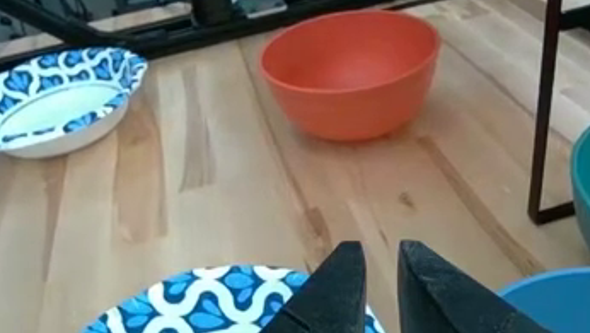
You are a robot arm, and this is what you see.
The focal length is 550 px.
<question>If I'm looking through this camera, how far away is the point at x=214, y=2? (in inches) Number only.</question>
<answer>26.7</answer>
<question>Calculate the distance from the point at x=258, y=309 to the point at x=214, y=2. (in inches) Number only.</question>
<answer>18.5</answer>
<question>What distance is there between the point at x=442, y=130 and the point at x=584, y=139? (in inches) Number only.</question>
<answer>6.5</answer>
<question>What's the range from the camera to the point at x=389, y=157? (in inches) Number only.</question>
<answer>17.3</answer>
